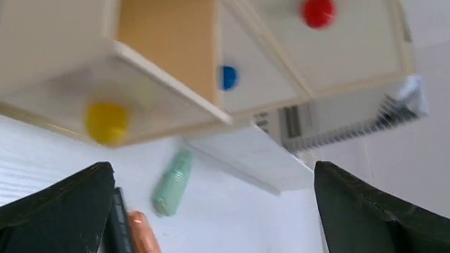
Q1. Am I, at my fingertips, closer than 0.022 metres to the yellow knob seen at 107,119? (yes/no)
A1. No.

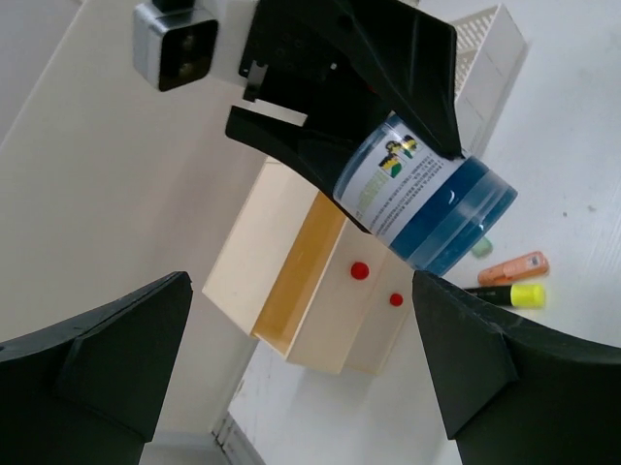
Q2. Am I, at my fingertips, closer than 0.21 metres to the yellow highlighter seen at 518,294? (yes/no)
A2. No.

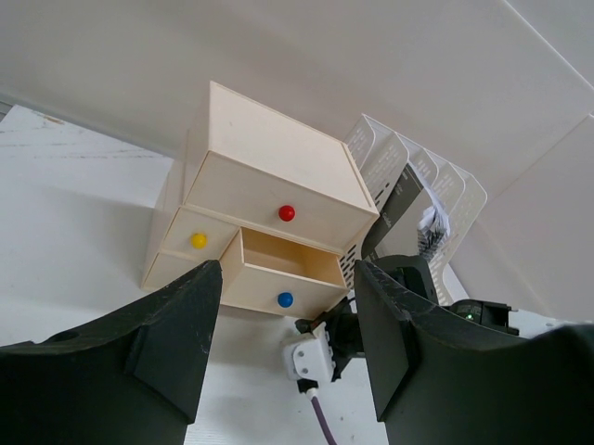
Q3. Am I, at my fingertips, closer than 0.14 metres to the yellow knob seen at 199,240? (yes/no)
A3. No.

